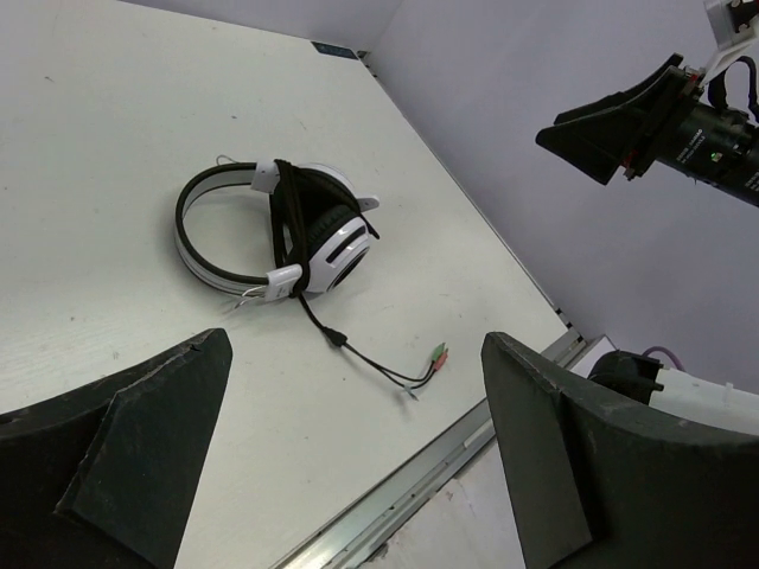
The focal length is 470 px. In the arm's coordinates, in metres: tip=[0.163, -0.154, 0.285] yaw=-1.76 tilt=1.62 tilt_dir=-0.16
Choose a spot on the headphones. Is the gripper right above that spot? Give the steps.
Headphones: at (312, 198)
Where the gripper would land: (157, 535)
Gap right in the image ≈ 0.044 m
Gap up in the image ≈ 0.313 m
Image right, in the arm's axes = (cos(yaw), sin(yaw)) = (cos(-1.76), sin(-1.76)) = (-0.188, -0.982)
Image up, in the arm's axes = (-sin(yaw), cos(yaw)) = (0.982, -0.188)
Move = gap right × image right + gap up × image up = 0.044 × (-0.188, -0.982) + 0.313 × (0.982, -0.188) = (0.299, -0.102) m
Goal = tip + move = (0.163, -0.154) + (0.299, -0.102) = (0.462, -0.256) m
Length of the move = √(0.299² + (-0.102)²) = 0.316 m
Lined up (within 0.02 m)? 0.316 ≥ 0.02, so no
